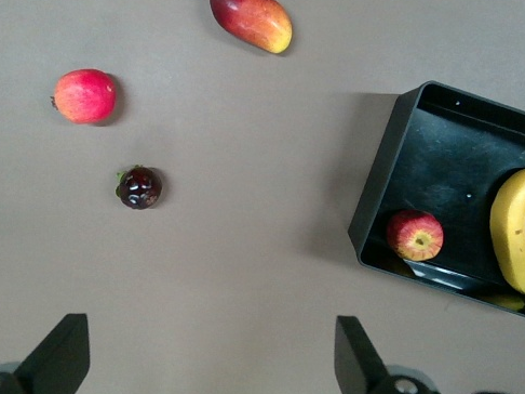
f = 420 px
[request] Scanning the image left to right, which of the red-yellow mango-like fruit near (250, 14) or the banana would the arm reach last?
[reply] the banana
[request] Which of the image's two halves, right or left, should you print if you want the banana out of the print?
[reply] left
[request] Ignoring the half of the frame that the apple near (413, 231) is missing from, which half remains to look at, right or left?
[reply] right
[request] In a horizontally flipped copy of this photo, is the apple to the right or left of the small dark fruit near (139, 187)?
[reply] left
[request] After a quarter turn clockwise of the image, which of the red-yellow mango-like fruit near (250, 14) or the banana lies closer to the right edge?
[reply] the red-yellow mango-like fruit
